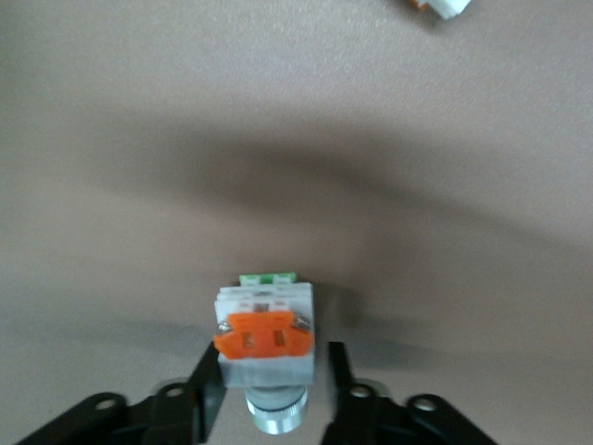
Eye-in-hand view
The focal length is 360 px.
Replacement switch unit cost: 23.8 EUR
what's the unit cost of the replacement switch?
23.8 EUR
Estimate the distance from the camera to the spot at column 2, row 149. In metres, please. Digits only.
0.131
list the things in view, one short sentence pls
Two black gripper fingers, a white and orange part with a silver end, part of another white item, and a plain surface.
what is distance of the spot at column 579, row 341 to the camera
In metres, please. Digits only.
0.159
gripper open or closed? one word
Open
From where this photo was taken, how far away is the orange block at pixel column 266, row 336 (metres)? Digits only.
0.128
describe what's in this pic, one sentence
A white and orange part with a green piece on one end and a round silver end sits between two black gripper fingers over a plain greyish-beige surface, with part of another white and orange item at the top edge.
